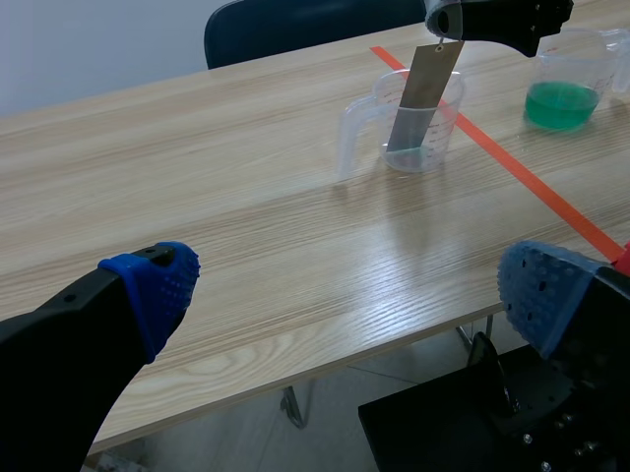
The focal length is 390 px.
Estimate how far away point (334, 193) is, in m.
0.422
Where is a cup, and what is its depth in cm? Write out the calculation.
Position in the image: (379, 107)
Edges: (341, 124), (454, 124)
Size in pixels = 454 - 341 = 113 px
Real size ≈ 11.5 cm
Distance = focal length * real size / size in pixels = 390 * 11.5 / 113 = 39.7 cm
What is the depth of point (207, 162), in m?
0.483
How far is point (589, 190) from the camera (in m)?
0.390
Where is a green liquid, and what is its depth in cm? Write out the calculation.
Position in the image: (556, 105)
Edges: (562, 82), (562, 129)
Size in pixels = 129 - 82 = 47 px
Real size ≈ 5.6 cm
Distance = focal length * real size / size in pixels = 390 * 5.6 / 47 = 46.5 cm
